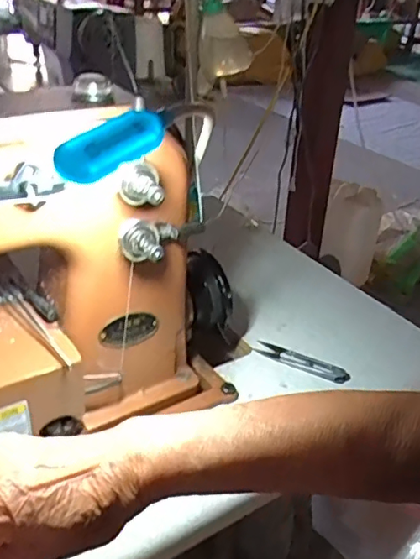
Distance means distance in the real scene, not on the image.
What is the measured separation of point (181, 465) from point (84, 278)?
185mm

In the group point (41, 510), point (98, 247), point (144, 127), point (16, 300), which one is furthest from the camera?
point (16, 300)

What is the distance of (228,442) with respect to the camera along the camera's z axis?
0.337 m

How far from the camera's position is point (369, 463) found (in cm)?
33.8

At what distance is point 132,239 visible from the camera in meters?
0.427

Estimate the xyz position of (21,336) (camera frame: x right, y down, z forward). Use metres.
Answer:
(-0.155, 0.047, 0.464)

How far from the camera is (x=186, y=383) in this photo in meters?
0.547

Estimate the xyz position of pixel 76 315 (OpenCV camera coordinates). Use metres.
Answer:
(-0.111, 0.030, 0.467)

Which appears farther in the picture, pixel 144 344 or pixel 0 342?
pixel 144 344

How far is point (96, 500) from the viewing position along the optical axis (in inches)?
12.15

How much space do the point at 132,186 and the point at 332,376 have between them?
299 millimetres

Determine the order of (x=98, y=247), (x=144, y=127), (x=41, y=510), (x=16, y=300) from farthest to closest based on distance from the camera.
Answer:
1. (x=16, y=300)
2. (x=98, y=247)
3. (x=144, y=127)
4. (x=41, y=510)

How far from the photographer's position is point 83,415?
1.633ft

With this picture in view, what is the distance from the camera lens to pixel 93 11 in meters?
1.423

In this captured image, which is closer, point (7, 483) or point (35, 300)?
point (7, 483)

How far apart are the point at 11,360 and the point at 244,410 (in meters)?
0.198

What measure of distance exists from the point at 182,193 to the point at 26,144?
12.7cm

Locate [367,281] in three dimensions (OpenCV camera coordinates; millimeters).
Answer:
(595, 8, 2098)

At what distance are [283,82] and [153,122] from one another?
5.425 feet

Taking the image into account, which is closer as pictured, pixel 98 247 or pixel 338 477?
pixel 338 477

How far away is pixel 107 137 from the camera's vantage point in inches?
12.33

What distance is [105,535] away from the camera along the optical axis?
0.314 m
